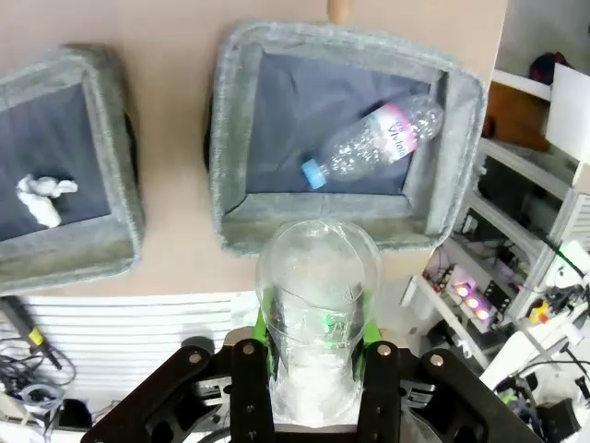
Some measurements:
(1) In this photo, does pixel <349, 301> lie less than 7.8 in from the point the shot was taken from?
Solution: Yep
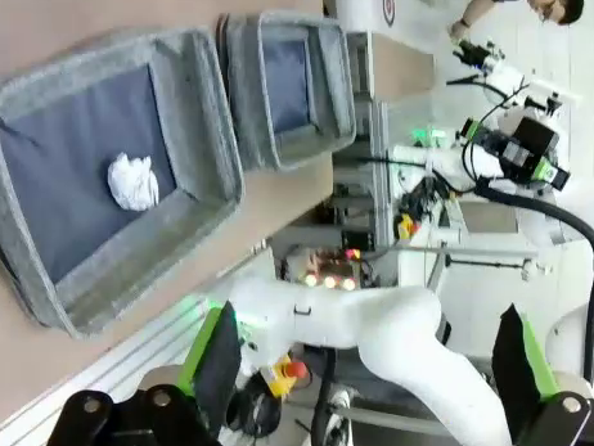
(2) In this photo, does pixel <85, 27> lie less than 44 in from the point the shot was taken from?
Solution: Yep
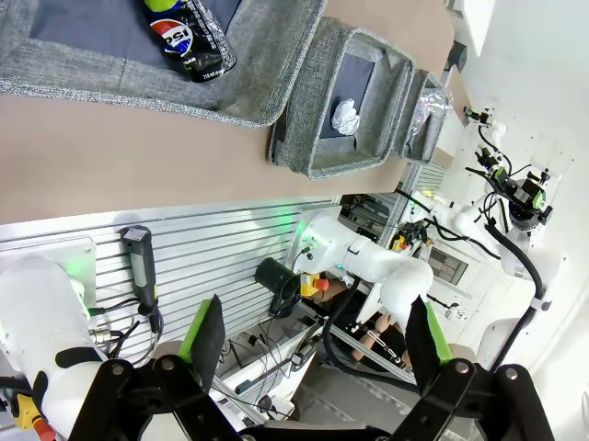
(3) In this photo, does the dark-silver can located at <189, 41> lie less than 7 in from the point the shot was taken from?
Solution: Nope
